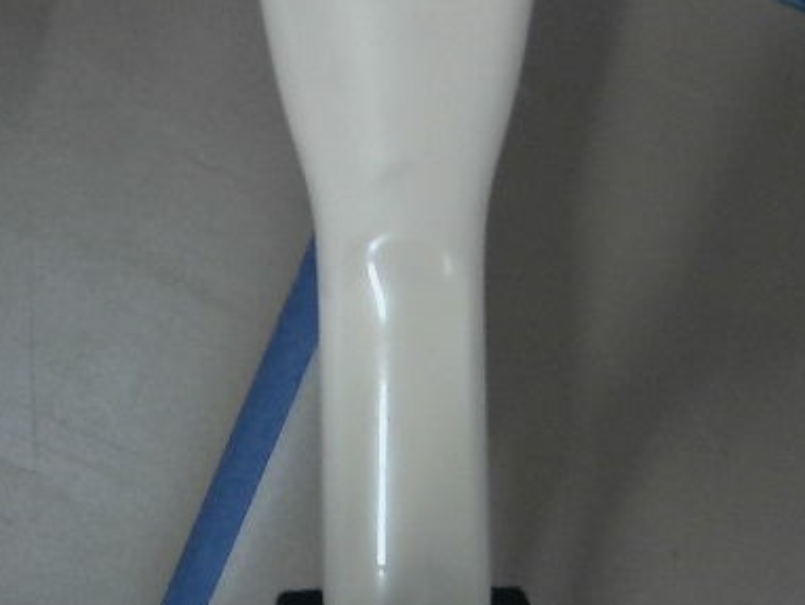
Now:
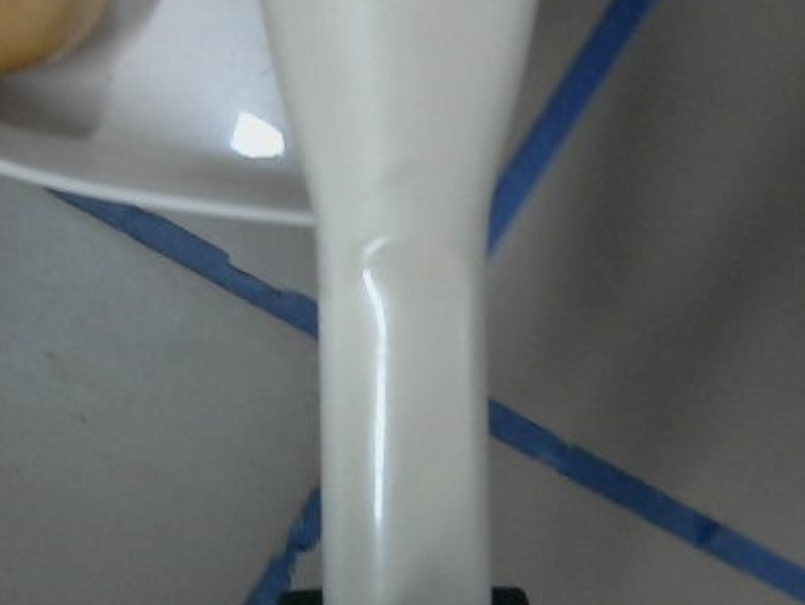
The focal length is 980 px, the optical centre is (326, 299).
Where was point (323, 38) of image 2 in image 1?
moved
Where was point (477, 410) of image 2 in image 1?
moved
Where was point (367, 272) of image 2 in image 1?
moved
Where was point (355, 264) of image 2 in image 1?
moved
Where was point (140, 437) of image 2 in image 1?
out of view
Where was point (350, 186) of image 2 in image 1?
moved
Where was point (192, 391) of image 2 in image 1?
out of view
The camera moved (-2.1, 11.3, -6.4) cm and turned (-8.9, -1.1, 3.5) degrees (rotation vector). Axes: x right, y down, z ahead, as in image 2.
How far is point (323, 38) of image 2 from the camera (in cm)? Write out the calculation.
In image 1: it moved, so can't triangulate
Depth by eye ≈ 13.4 cm
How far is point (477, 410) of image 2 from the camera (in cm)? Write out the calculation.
In image 1: it moved, so can't triangulate
Depth by eye ≈ 13.7 cm
